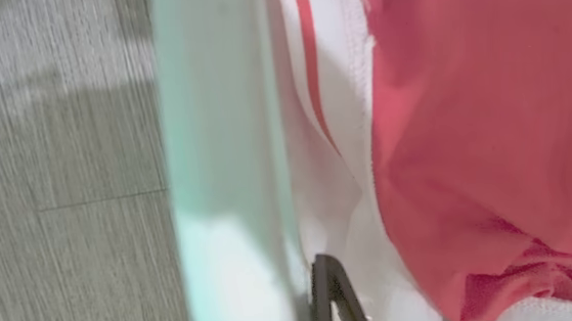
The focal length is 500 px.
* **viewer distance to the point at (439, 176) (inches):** 6.5
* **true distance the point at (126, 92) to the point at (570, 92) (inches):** 6.5
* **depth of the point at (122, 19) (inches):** 8.1
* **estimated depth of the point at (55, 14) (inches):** 8.0
